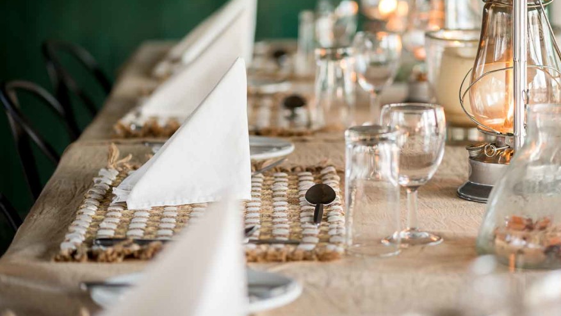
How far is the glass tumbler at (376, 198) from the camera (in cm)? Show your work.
Edge pixels: (372, 124), (372, 256)
Actual size ≈ 14.2 cm
Size in the image = 256 - 124 = 132 px
Focal length ≈ 1690 px
Distance from the camera = focal length * actual size / size in the image = 1690 * 14.2 / 132 = 181.8 cm
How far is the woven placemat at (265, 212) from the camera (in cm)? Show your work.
Edge pixels: (74, 214), (344, 214)
Actual size ≈ 30.6 cm
Size in the image = 344 - 74 = 270 px
Distance from the camera = focal length * actual size / size in the image = 1690 * 30.6 / 270 = 191.5 cm
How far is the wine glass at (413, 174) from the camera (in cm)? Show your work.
Edge pixels: (412, 103), (412, 245)
Actual size ≈ 15.7 cm
Size in the image = 245 - 103 = 142 px
Distance from the camera = focal length * actual size / size in the image = 1690 * 15.7 / 142 = 186.9 cm
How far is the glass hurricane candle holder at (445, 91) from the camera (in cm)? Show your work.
Edge pixels: (452, 30), (451, 142)
Actual size ≈ 15.7 cm
Size in the image = sqrt((452 - 451)^2 + (142 - 30)^2) = 112 px
Distance from the camera = focal length * actual size / size in the image = 1690 * 15.7 / 112 = 236.9 cm
